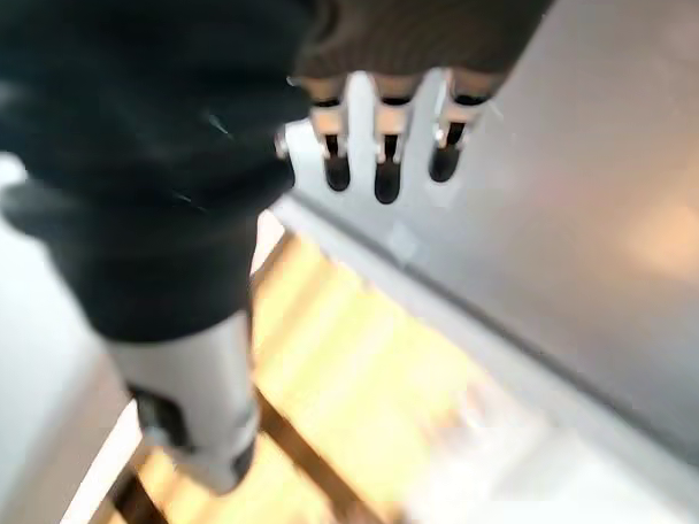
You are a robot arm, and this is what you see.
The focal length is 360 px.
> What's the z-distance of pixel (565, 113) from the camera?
Roughly 22.7 centimeters
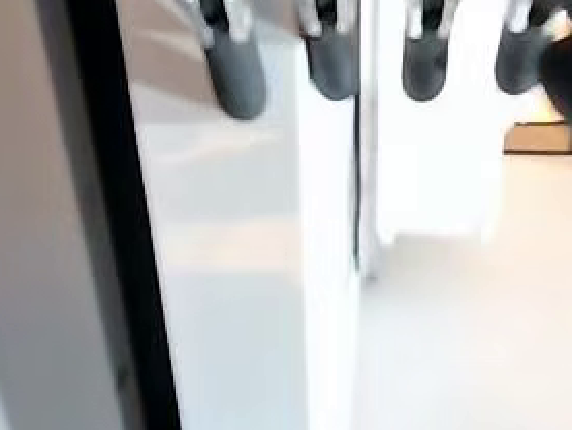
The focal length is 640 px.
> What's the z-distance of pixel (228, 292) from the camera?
Roughly 18.9 centimeters
